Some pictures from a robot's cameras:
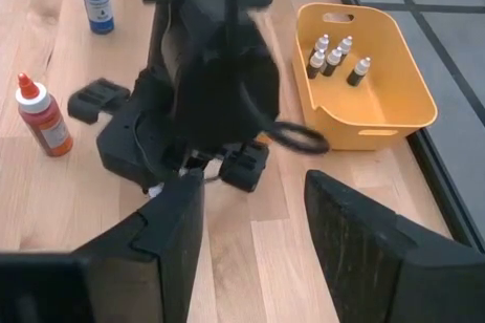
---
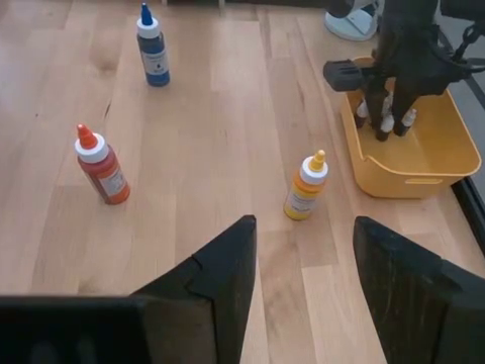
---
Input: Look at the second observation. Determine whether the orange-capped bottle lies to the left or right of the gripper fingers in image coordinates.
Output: left
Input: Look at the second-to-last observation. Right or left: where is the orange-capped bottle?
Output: left
